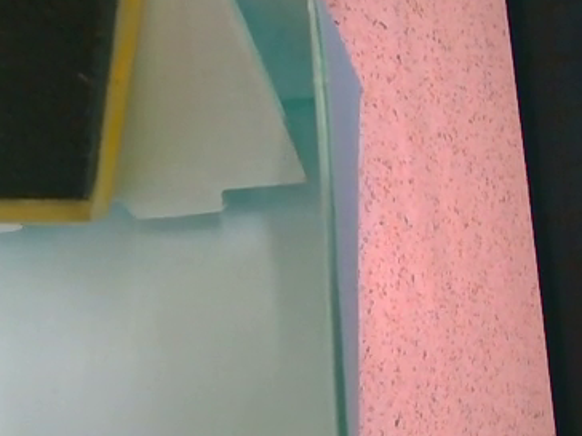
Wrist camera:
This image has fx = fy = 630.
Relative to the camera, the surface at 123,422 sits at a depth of 149 mm.
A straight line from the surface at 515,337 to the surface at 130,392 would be 322 mm long.
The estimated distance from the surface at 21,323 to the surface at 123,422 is 37 mm.
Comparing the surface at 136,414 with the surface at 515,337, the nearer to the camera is the surface at 136,414.
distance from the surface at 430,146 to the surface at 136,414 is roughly 238 mm
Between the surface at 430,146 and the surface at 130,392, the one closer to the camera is the surface at 130,392.
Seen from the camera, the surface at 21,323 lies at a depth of 161 mm.
